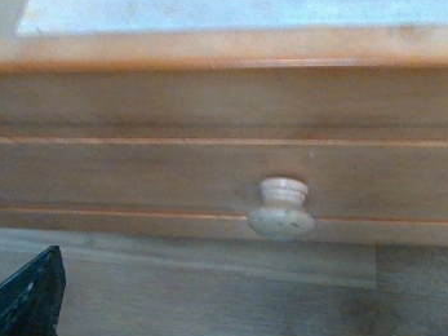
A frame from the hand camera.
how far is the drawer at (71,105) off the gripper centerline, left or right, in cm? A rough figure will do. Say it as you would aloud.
Six centimetres left.
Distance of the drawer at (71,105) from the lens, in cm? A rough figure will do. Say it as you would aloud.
Sixteen centimetres.
